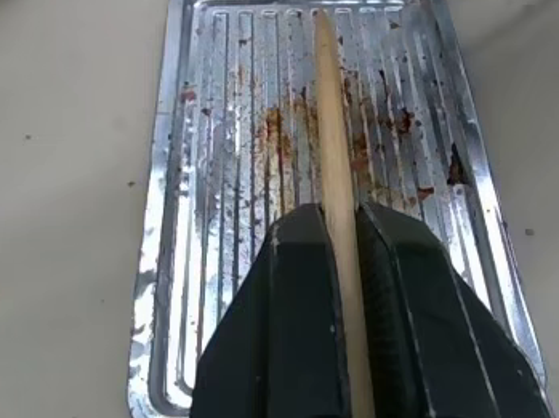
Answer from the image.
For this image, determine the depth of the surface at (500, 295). 9.0 inches
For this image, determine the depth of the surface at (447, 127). 10.9 inches
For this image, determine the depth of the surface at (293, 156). 10.8 inches
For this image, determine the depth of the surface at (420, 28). 12.3 inches
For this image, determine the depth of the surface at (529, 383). 2.5 inches
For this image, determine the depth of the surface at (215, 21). 12.8 inches
